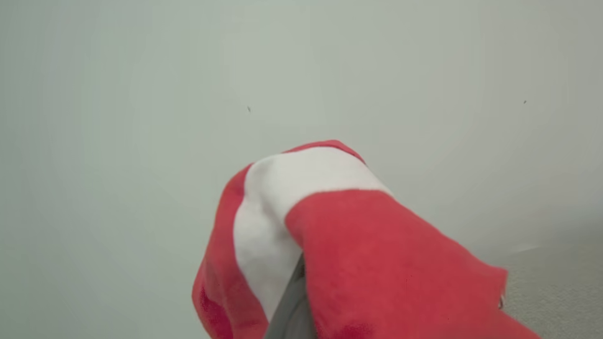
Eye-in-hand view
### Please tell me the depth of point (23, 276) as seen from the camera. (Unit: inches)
24.2 inches

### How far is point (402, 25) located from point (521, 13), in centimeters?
22.3 centimeters

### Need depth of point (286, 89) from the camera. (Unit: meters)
0.558 meters

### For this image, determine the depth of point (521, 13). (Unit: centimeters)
53.2 centimeters

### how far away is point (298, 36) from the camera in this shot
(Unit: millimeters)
540 millimeters

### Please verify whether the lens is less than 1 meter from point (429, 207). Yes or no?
Yes

